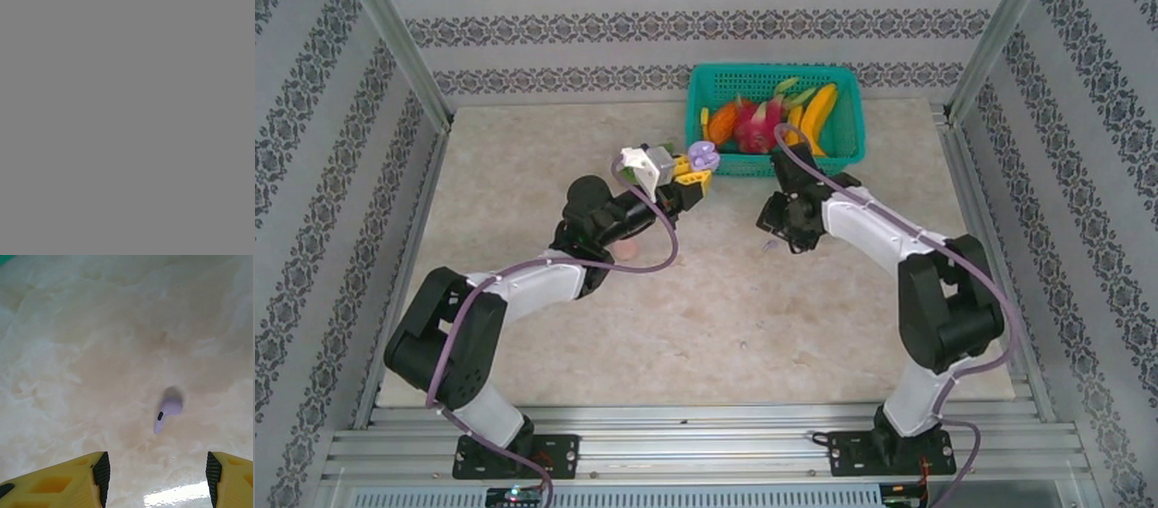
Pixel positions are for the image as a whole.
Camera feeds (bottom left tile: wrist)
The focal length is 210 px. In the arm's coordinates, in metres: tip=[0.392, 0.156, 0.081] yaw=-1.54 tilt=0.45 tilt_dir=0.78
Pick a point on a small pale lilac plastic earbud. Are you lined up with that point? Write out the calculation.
Small pale lilac plastic earbud: pixel (167, 410)
Spot straight below the gripper: (186, 418)
Offset right in the picture ~ -0.014 m
Offset up in the picture ~ 0.005 m
Picture right, in the arm's axes = (cos(yaw), sin(yaw)) = (cos(-1.54), sin(-1.54)) = (0.031, -1.000)
Picture up, in the arm's axes = (-sin(yaw), cos(yaw)) = (1.000, 0.031)
Move = offset right * picture right + offset up * picture up = -0.014 * (0.031, -1.000) + 0.005 * (1.000, 0.031) = (0.005, 0.014) m
New position = tip + move = (0.392, 0.156) + (0.005, 0.014) = (0.397, 0.170) m
Length of the move = sqrt(0.005**2 + 0.014**2) = 0.015 m
Lined up (within 0.02 m)? 0.015 < 0.02, so yes
